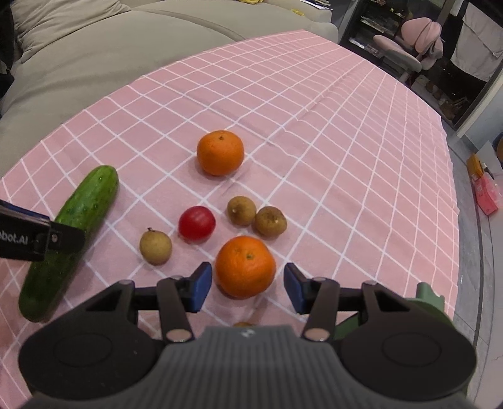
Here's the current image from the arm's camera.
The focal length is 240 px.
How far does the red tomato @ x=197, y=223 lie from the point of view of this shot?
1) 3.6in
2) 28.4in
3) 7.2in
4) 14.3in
3) 7.2in
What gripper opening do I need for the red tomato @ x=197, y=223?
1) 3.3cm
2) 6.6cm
1) 3.3cm
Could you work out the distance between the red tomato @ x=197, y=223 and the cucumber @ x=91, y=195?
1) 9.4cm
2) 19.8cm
1) 9.4cm
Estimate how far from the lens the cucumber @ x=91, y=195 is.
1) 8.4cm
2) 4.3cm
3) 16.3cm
3) 16.3cm
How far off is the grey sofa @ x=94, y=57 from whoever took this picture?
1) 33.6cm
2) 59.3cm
1) 33.6cm
